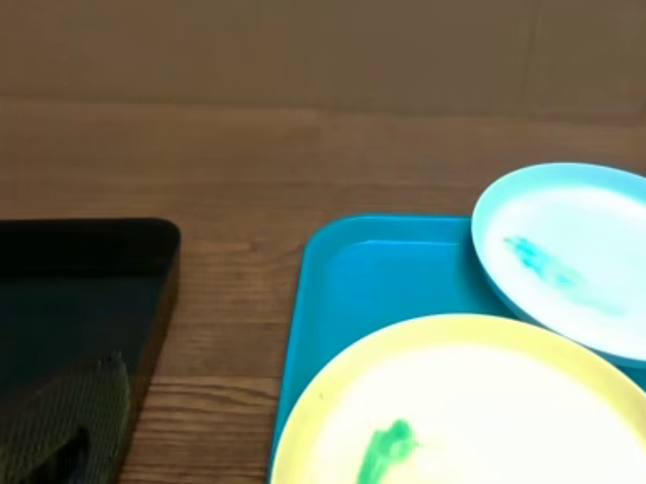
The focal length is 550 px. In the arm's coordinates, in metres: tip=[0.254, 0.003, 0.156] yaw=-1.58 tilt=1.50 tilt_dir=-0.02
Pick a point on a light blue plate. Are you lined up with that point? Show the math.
Light blue plate: pixel (619, 257)
Going straight down, the gripper lands: below the picture
Error right in the picture ≈ 0.171 m
Error up in the picture ≈ 0.242 m
Picture right, in the arm's axes = (cos(yaw), sin(yaw)) = (cos(-1.58), sin(-1.58)) = (-0.009, -1.000)
Picture up, in the arm's axes = (-sin(yaw), cos(yaw)) = (1.000, -0.009)
Move = error right × picture right + error up × picture up = 0.171 × (-0.009, -1.000) + 0.242 × (1.000, -0.009) = (0.240, -0.173) m
New position = tip + move = (0.254, 0.003) + (0.240, -0.173) = (0.494, -0.170) m
Distance to move = √(0.240² + (-0.173)²) = 0.296 m
Lined up (within 0.02 m)? 0.296 ≥ 0.02, so no
